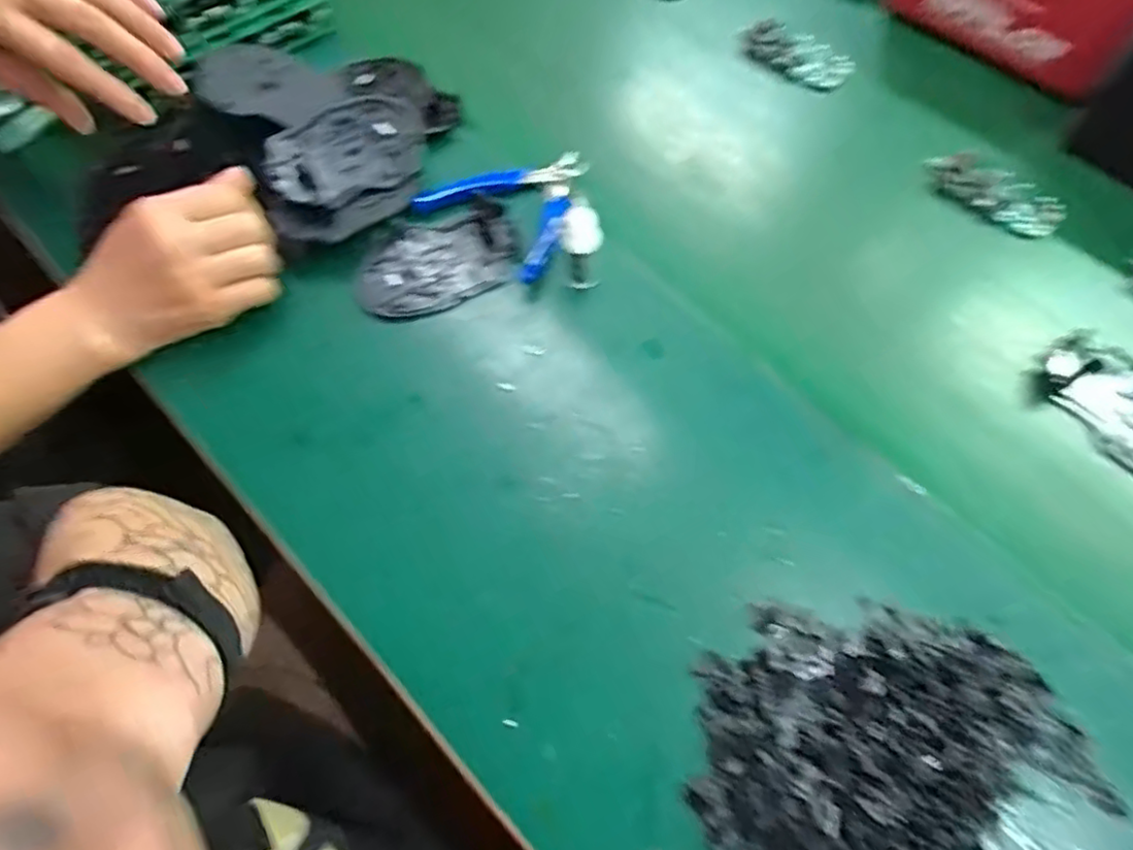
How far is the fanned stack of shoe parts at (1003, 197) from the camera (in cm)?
47.4
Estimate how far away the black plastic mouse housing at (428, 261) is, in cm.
43.9
